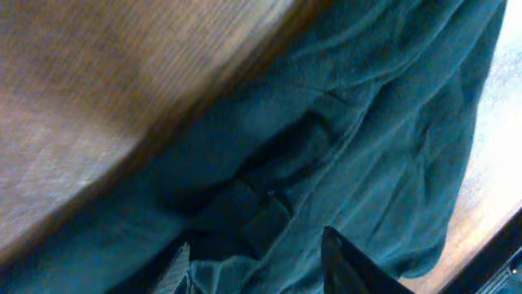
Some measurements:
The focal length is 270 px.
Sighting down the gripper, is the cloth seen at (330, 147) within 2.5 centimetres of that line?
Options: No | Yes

No

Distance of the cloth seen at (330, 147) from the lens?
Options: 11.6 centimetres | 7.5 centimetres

11.6 centimetres

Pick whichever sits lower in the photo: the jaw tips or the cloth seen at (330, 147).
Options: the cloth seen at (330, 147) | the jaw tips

the jaw tips

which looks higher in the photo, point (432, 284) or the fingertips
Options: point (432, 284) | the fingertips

the fingertips

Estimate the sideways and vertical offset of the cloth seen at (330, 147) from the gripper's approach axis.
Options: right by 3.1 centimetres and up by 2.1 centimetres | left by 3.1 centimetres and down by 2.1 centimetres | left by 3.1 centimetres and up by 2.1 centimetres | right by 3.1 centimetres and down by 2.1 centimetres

right by 3.1 centimetres and up by 2.1 centimetres

